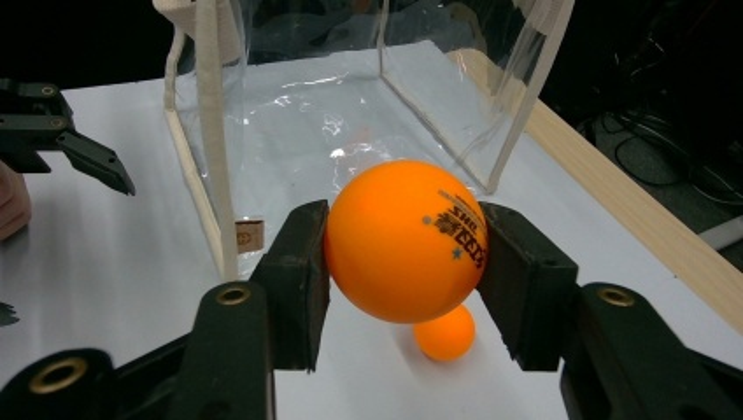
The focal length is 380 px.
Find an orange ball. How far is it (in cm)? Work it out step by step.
Location: (444, 335)
Opposite edges: (421, 348), (474, 324)
Apparent size = sqrt((474 - 421)**2 + (348 - 324)**2) = 58 px
True size ~ 3.7 cm
Depth = focal length * true size / apparent size = 380 * 3.7 / 58 = 24.2 cm
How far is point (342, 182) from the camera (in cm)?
34.4
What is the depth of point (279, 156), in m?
0.355
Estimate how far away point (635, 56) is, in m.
1.539
